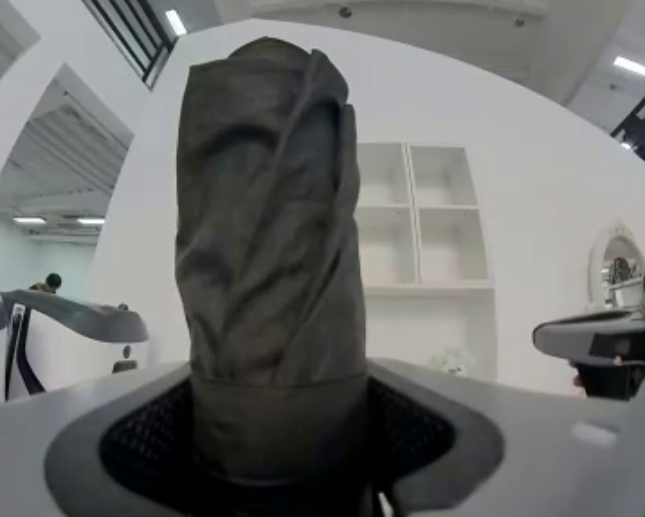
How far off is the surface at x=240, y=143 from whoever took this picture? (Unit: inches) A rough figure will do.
3
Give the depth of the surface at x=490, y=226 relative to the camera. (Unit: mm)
1240
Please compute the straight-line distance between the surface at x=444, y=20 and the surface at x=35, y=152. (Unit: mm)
6589
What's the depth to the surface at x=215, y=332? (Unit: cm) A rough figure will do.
8
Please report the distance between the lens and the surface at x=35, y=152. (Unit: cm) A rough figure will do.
197
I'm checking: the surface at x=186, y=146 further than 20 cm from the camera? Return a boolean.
false
